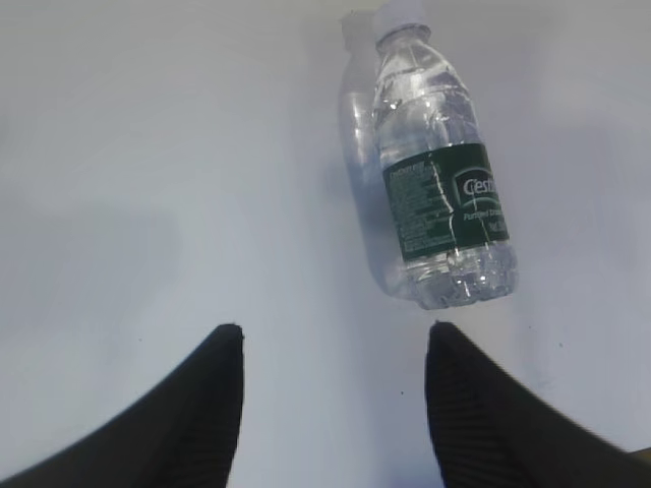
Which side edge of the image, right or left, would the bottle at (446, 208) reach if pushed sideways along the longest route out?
left
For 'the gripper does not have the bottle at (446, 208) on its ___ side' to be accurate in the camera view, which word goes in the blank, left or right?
left
